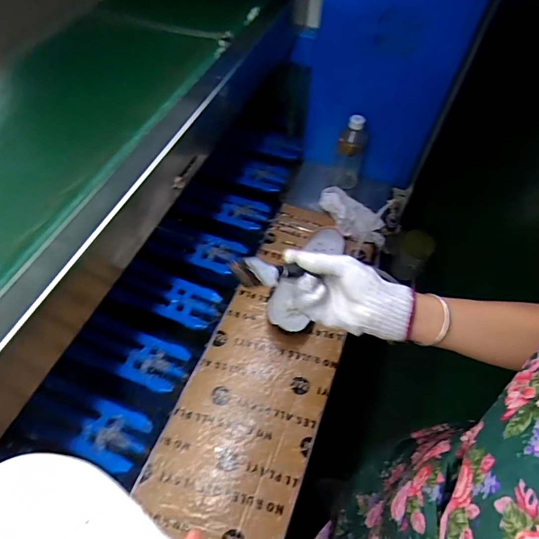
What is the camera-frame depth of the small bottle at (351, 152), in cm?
81.7
